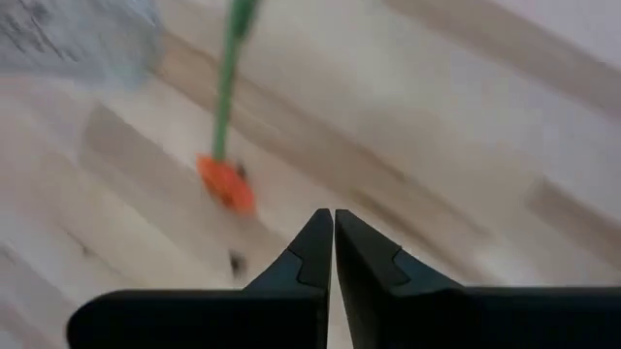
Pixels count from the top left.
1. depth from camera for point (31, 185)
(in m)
0.203 m
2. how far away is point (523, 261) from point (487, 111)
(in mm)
62 mm
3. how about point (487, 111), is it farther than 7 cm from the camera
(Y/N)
Y
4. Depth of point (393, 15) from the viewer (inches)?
4.9 in
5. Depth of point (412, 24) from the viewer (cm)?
12.3 cm
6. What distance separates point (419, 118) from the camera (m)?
0.128 m
